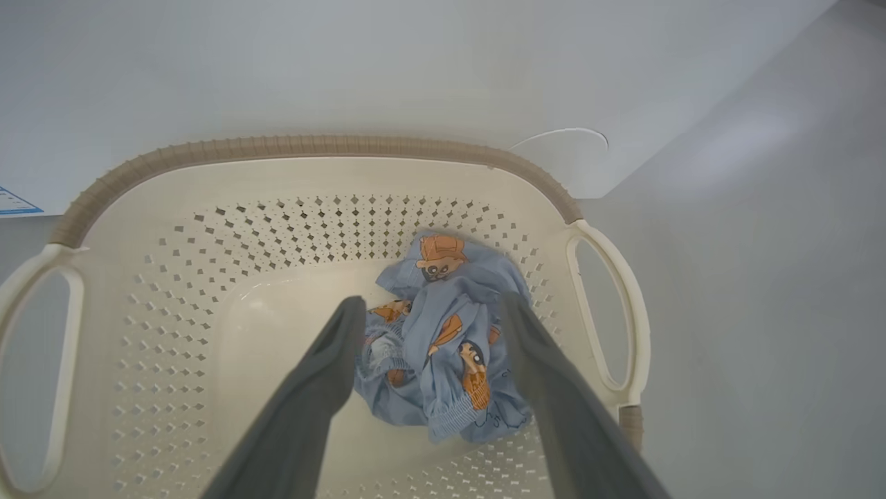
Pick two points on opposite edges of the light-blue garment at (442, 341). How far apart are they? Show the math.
Actual size ≈ 14.6 cm
Endpoints: (442, 239), (442, 439)
Size in pixels = 439 - 239 = 200 px
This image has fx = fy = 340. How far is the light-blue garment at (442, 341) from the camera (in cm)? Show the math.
Depth = focal length × actual size / size in pixels = 340 × 14.6 / 200 = 24.8 cm
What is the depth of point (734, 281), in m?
0.410
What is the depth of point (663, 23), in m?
0.184
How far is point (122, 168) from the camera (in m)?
0.174
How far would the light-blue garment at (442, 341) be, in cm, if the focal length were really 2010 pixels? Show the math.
Depth = focal length × actual size / size in pixels = 2010 × 14.6 / 200 = 146.7 cm
